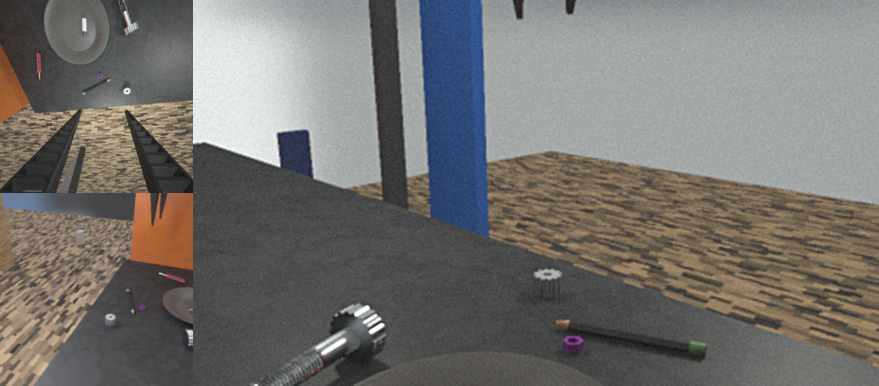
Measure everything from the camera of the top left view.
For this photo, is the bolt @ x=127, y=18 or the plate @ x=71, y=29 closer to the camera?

the bolt

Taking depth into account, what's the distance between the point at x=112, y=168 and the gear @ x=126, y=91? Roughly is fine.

2508 millimetres

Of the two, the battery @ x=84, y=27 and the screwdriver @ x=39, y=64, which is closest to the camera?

the battery

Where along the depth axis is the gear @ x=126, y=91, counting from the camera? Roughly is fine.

400 millimetres

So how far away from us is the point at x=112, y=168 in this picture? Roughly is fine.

2226 millimetres

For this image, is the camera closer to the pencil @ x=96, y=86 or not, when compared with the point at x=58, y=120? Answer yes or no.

yes

